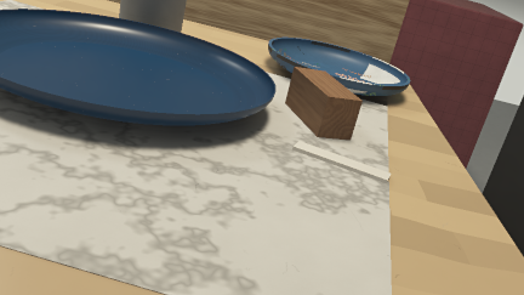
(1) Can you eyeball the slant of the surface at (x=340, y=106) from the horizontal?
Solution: 90°.
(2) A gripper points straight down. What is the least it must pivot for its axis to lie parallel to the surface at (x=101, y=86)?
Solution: 90°.
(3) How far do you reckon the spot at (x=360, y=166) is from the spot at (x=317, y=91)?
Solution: 3.6 inches.
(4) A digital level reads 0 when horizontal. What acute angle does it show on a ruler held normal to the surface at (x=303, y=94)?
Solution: 0°.
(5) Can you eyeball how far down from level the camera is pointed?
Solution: 22°.
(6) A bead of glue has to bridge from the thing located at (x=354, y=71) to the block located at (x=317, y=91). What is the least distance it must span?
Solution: 2.1 inches.
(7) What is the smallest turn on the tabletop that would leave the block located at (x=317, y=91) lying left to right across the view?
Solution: 71°.
